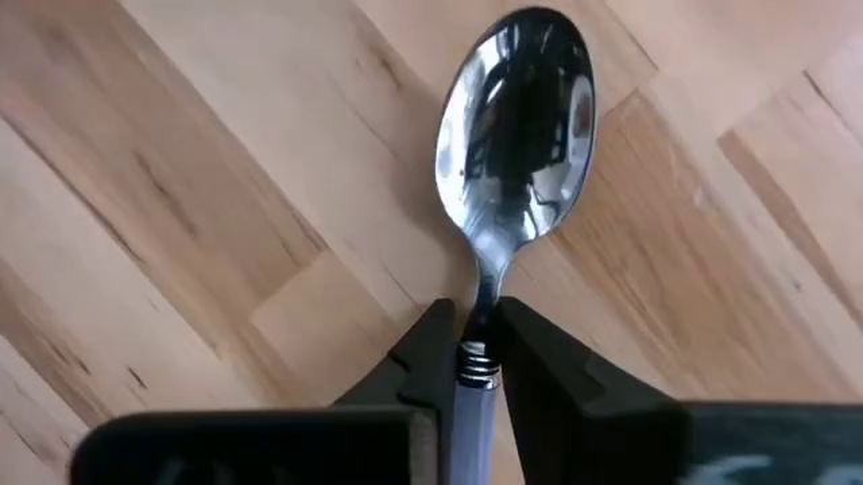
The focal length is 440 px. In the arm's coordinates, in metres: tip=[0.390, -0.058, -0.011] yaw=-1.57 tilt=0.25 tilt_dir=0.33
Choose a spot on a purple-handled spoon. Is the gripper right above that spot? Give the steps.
Purple-handled spoon: pixel (514, 101)
Going straight down, the gripper lands at: (482, 316)
Error right in the picture ≈ 0.006 m
Error up in the picture ≈ 0.050 m
Picture right, in the arm's axes = (cos(yaw), sin(yaw)) = (cos(-1.57), sin(-1.57)) = (0.001, -1.000)
Picture up, in the arm's axes = (-sin(yaw), cos(yaw)) = (1.000, 0.001)
Move = error right · picture right + error up · picture up = 0.006 · (0.001, -1.000) + 0.050 · (1.000, 0.001) = (0.050, -0.006) m
New position = tip + move = (0.390, -0.058) + (0.050, -0.006) = (0.440, -0.064) m
Distance to move = √(0.050² + (-0.006)²) = 0.050 m
Lined up (within 0.02 m)? 0.050 ≥ 0.02, so no
